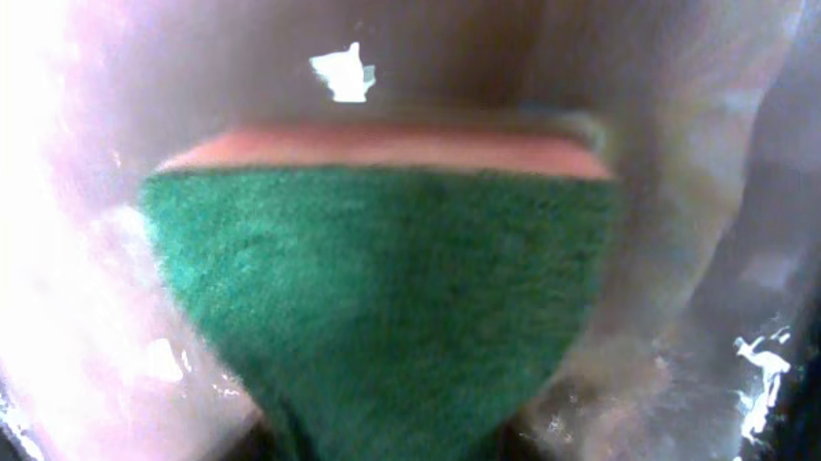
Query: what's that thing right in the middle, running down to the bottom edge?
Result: looks like a sponge
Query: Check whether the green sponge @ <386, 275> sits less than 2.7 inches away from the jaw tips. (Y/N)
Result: Y
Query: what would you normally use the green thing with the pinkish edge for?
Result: scrubbing or washing up
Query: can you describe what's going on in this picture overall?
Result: it's a blurry close-up dominated by a green, rough-textured piece with a pinkish-red layer along its top edge. behind it is a shiny, greyish-brown surface with bright white glints, very washed out on the left and darker on the right. it's hard to tell what that surface actually is.
